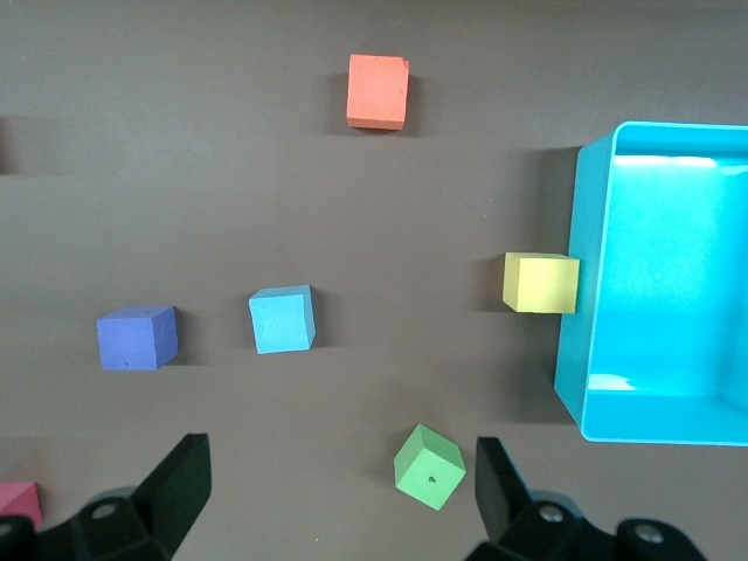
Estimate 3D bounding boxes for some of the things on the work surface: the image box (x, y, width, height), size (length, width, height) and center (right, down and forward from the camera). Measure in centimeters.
yellow cube: [503, 252, 77, 61], [6.8, 6.2, 6.4], [18.1, -0.2, 50.7] cm
purple blue cube: [97, 306, 81, 64], [6.6, 6.5, 6.1], [-26.7, 6.2, 52.3] cm

